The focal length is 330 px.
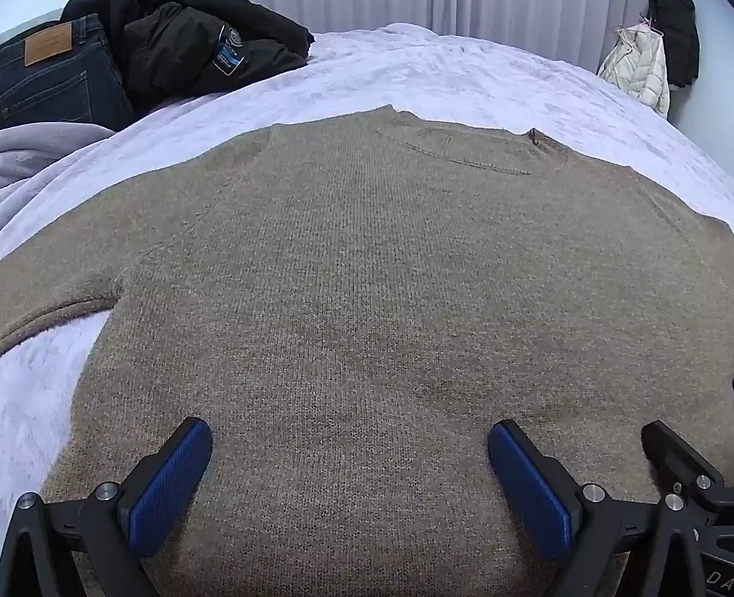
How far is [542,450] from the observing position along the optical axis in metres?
0.084

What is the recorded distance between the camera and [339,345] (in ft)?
0.349

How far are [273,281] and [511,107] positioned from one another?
348 millimetres

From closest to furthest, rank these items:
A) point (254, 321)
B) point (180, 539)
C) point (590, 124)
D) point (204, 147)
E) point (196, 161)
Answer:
point (180, 539), point (254, 321), point (196, 161), point (204, 147), point (590, 124)

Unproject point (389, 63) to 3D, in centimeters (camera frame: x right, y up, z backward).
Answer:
(4.5, 40.7, -46.8)

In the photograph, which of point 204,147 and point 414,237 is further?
point 204,147

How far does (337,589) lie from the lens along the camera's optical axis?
0.060 m

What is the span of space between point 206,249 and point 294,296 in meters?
0.053

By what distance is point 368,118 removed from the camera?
0.779ft

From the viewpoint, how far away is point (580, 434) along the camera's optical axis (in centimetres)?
8.4

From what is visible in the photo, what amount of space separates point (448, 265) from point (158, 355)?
119mm

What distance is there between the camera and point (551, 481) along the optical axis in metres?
0.064

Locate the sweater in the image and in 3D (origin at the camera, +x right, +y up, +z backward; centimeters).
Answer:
(378,292), at (0.4, 0.2, -12.3)

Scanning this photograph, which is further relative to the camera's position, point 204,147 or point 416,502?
point 204,147

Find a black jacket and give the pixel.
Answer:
[195, 40]

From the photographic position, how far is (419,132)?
0.228 meters

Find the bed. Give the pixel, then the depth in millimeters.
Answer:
(453, 77), 378 millimeters

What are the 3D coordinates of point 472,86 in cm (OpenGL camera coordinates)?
(14.0, 27.9, -35.4)

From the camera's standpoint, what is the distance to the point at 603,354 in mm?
104

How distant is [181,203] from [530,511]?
21.3 cm
